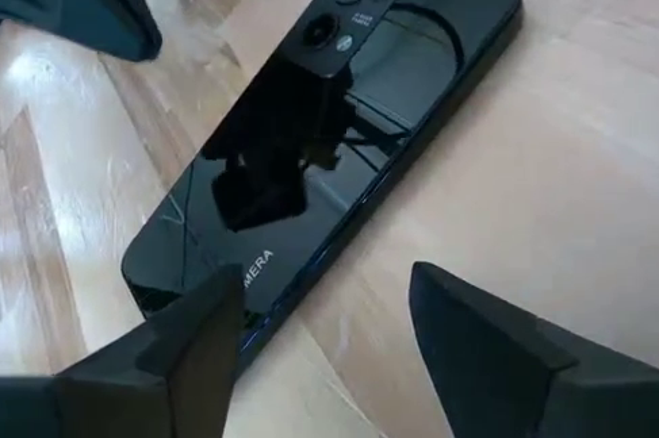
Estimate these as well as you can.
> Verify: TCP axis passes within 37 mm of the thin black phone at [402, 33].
No.
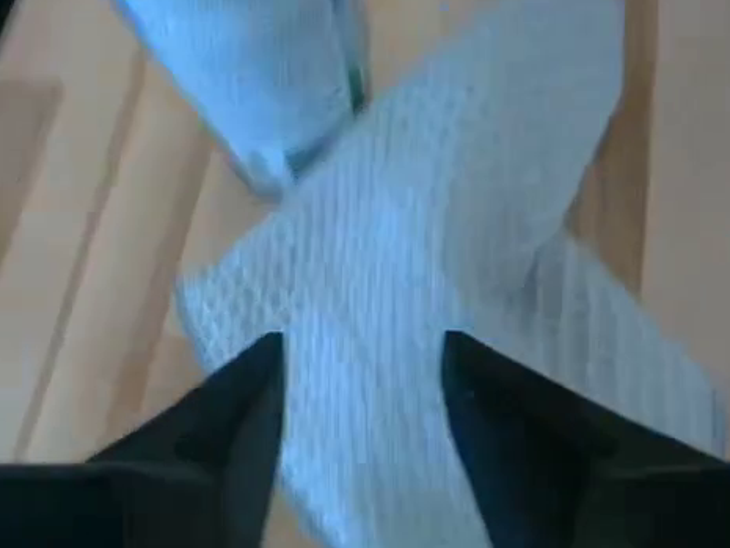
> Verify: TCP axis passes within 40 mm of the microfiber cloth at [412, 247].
Yes.
